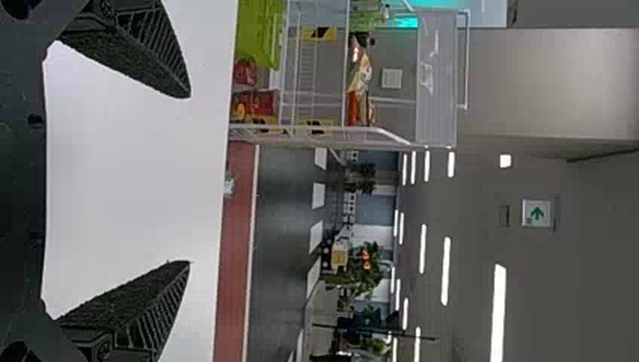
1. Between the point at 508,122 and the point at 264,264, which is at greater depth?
The point at 264,264 is the farther one.
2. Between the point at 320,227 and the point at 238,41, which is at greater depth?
The point at 320,227 is the farther one.
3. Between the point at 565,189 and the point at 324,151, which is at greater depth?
The point at 324,151 is the farther one.
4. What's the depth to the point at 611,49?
Its depth is about 1.94 metres.
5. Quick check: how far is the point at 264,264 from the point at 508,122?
Roughly 2.72 metres in a straight line.
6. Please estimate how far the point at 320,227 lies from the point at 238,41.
Roughly 6.80 metres in a straight line.
